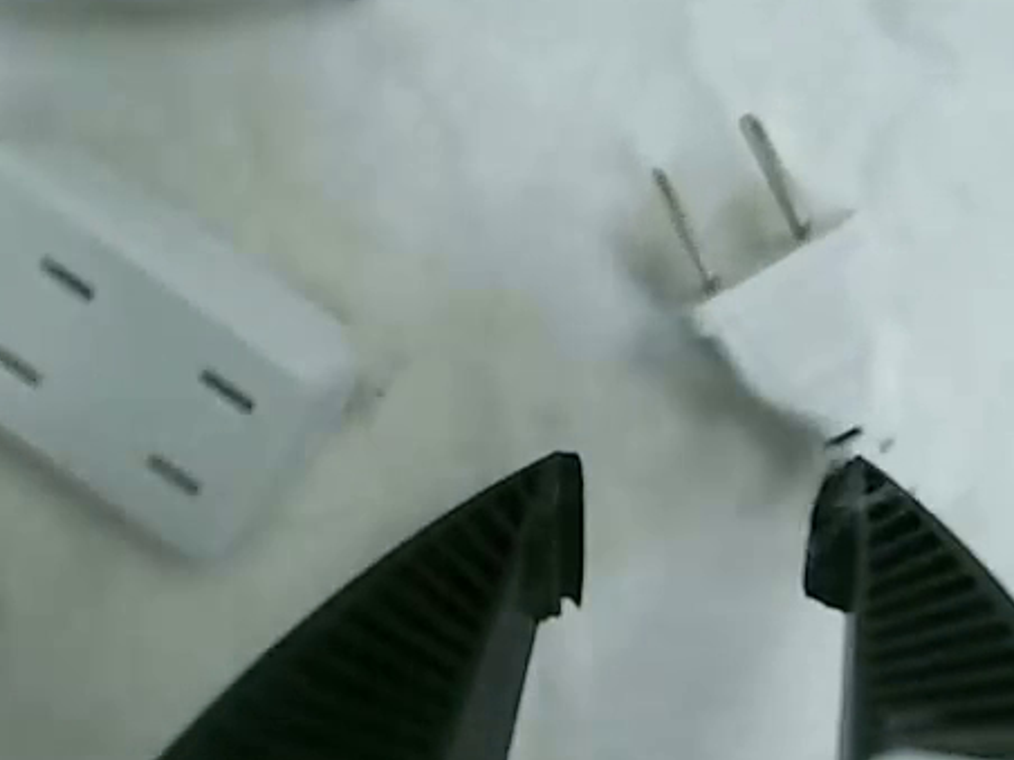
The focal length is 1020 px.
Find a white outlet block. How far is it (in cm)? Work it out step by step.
Position in the image: (124, 350)
Opposite edges: (22, 447), (185, 216)
Size in the image = √((185 − 22)² + (447 − 216)²) = 283 px
Real size ≈ 3.7 cm
Depth = focal length × real size / size in the image = 1020 × 3.7 / 283 = 13.3 cm
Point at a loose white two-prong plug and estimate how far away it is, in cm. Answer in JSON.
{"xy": [790, 299], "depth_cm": 13.0}
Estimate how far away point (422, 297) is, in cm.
14.1
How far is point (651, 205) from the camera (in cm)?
13.7
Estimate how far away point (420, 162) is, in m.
0.139
